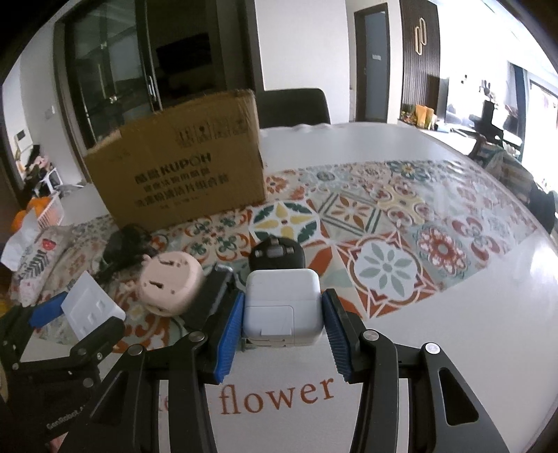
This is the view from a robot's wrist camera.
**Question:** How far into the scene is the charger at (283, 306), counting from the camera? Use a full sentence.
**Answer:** The charger at (283, 306) has a depth from the camera of 4.3 inches.

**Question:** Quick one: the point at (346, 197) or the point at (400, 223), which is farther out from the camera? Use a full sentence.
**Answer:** Checking the point at (400, 223) against the point at (346, 197), the farther from the camera turns out to be the point at (346, 197).

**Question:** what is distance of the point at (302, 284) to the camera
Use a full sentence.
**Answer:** From where the picture was taken, the point at (302, 284) is about 4.6 inches away.

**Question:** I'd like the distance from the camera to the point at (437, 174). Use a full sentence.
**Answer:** The point at (437, 174) appears at a camera distance of 13.8 inches.

